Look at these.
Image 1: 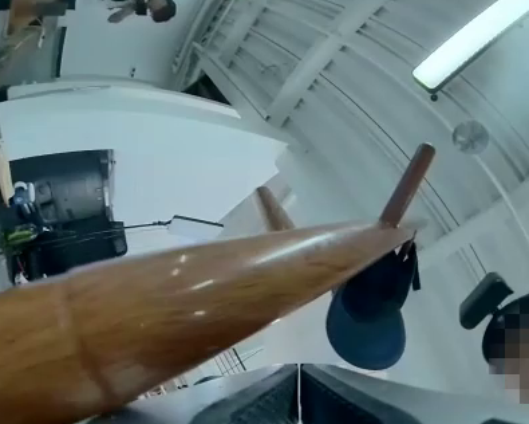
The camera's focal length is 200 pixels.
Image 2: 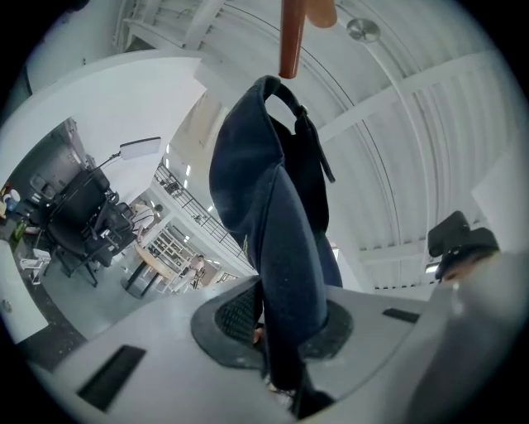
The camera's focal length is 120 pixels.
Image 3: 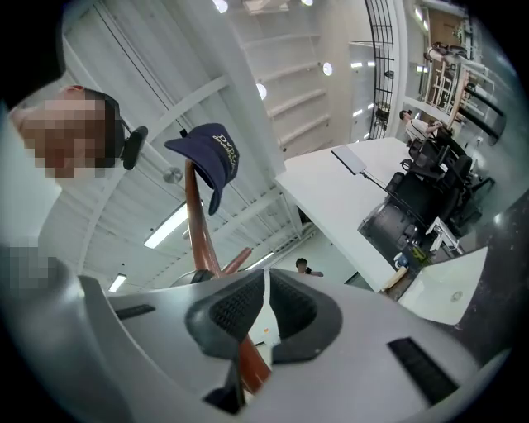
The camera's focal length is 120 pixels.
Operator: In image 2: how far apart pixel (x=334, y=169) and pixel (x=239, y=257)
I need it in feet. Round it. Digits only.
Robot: 20
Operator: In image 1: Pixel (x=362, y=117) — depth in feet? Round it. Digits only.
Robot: 5
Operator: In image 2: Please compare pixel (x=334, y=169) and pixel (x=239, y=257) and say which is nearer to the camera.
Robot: pixel (x=334, y=169)
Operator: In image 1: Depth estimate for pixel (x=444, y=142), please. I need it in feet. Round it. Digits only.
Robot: 4
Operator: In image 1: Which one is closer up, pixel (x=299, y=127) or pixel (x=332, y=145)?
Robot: pixel (x=332, y=145)
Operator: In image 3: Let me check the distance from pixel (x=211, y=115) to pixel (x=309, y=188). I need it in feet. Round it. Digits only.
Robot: 6
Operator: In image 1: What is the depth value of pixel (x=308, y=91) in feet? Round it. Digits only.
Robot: 7
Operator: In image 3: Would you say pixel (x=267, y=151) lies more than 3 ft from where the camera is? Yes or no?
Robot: Yes
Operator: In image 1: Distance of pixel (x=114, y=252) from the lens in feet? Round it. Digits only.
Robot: 6
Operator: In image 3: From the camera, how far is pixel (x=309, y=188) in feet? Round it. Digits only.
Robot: 6
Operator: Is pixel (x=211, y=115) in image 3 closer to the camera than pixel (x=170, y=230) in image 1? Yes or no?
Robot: Yes
